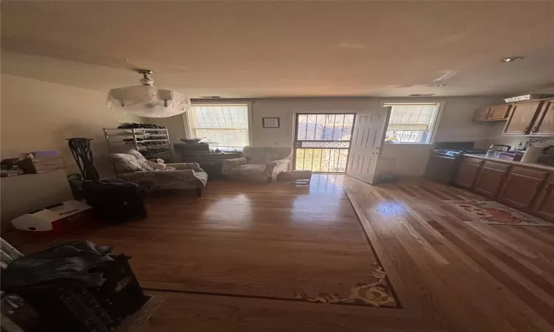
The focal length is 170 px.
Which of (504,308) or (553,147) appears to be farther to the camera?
(553,147)

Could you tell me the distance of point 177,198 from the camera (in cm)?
296

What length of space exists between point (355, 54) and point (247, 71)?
126 cm

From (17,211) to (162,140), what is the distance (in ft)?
7.51

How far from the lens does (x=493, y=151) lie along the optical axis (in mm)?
3254

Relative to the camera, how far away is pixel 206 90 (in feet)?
10.4

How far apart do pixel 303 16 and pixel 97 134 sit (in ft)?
14.2

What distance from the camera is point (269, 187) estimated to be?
11.5 feet

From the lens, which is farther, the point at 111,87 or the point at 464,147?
the point at 464,147

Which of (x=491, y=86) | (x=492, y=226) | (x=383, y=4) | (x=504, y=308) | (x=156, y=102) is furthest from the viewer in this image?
(x=491, y=86)

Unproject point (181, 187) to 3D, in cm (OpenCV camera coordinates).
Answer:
(-170, 39, 294)

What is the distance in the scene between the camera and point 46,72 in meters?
2.11

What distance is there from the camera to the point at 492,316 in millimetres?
1156

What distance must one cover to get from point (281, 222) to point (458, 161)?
4105 mm

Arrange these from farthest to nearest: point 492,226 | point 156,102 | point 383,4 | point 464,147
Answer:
1. point 464,147
2. point 492,226
3. point 156,102
4. point 383,4

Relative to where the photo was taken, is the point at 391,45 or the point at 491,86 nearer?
the point at 391,45

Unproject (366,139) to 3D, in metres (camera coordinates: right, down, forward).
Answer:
(2.06, -0.60, 3.78)

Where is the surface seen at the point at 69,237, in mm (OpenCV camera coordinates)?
(-2393, 832, 1906)

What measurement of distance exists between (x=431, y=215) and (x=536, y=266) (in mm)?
926

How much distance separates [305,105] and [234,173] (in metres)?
2.39

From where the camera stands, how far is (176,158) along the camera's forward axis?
4.47m

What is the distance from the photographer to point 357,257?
65.9 inches

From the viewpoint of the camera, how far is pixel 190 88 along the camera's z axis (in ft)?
9.84
